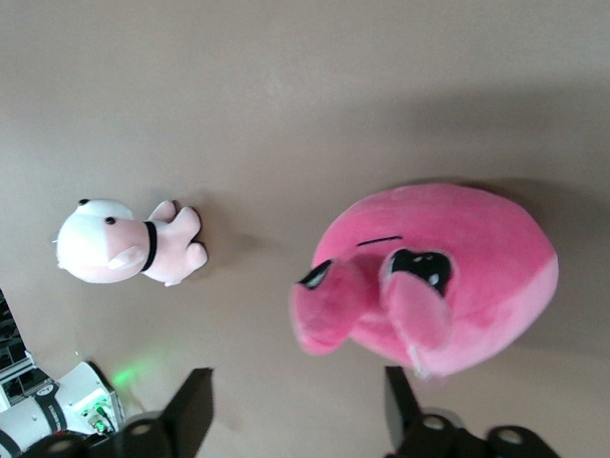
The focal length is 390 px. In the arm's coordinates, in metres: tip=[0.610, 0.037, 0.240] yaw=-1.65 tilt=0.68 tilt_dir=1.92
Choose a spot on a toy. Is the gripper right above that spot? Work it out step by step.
Toy: pixel (441, 279)
Where the gripper would land: (383, 303)
Gap right in the picture ≈ 0.025 m
Gap up in the picture ≈ 0.013 m
Picture right, in the arm's axes = (cos(yaw), sin(yaw)) = (cos(-1.65), sin(-1.65)) = (-0.079, -0.997)
Picture up, in the arm's axes = (-sin(yaw), cos(yaw)) = (0.997, -0.079)
Move = gap right · picture right + gap up · picture up = 0.025 · (-0.079, -0.997) + 0.013 · (0.997, -0.079) = (0.011, -0.026) m
New position = tip + move = (0.610, 0.037) + (0.011, -0.026) = (0.621, 0.011) m
Distance to move = √(0.011² + (-0.026)²) = 0.028 m
Lined up (within 0.02 m)? 0.028 ≥ 0.02, so no
